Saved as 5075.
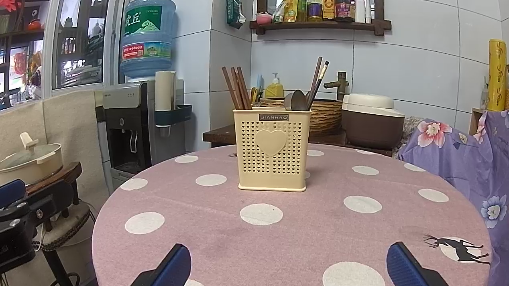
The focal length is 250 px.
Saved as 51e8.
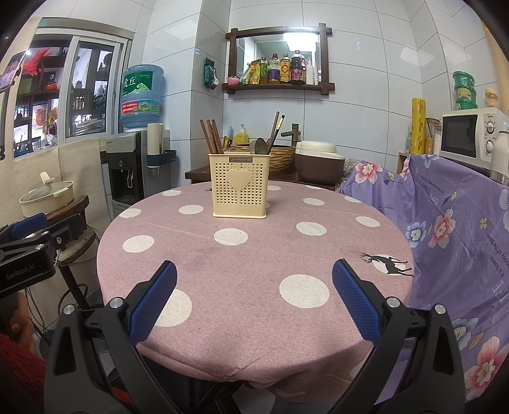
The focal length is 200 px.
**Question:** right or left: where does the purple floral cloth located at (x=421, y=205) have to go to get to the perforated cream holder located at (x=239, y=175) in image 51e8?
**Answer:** Left

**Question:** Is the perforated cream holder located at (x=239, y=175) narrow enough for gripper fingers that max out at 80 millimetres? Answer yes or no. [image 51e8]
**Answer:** No

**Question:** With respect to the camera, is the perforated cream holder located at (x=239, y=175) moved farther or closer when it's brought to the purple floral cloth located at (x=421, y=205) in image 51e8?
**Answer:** Farther

